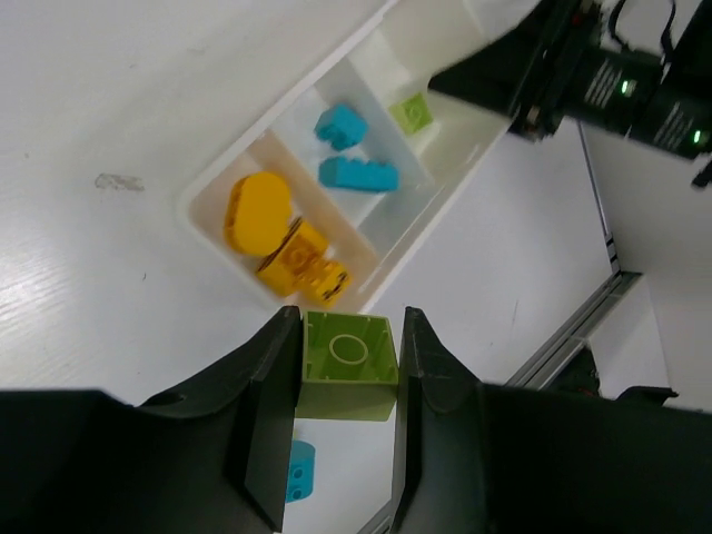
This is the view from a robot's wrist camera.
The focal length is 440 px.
what is distance between point (166, 305) and point (100, 211)
Answer in metres. Answer in a sentence.
It comes to 0.08 m.
Depth of point (521, 53) from the viewer in metres? Answer in a sentence.
I'd say 0.32 m.
Out of point (166, 305) and point (50, 164), which is closer in? Answer in a sentence.
Point (50, 164) is closer.
depth of point (100, 316)
Answer in metres. Answer in a sentence.
Its depth is about 0.30 m.
Estimate the distance between the camera and point (69, 126). Answer in metres. Tell me briefly.
0.29 m, roughly.
depth check: point (100, 211) vs point (276, 500), which is farther
Answer in a sentence.
Point (100, 211) is the more distant one.
